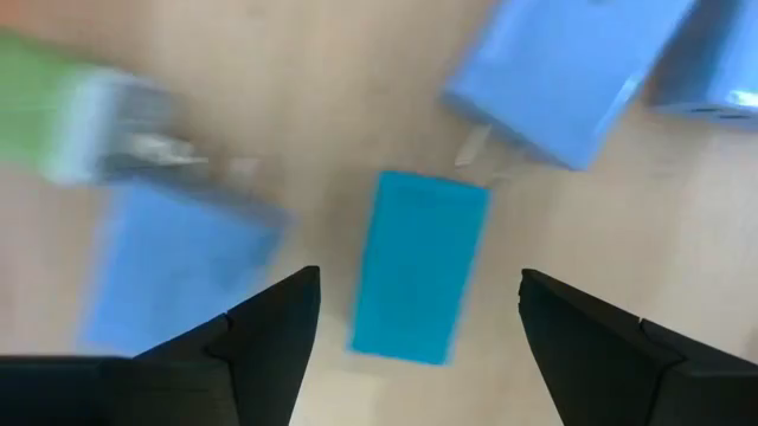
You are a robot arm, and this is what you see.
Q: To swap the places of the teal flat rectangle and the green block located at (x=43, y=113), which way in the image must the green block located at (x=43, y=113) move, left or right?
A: right
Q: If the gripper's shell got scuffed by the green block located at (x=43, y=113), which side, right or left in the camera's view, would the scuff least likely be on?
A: right
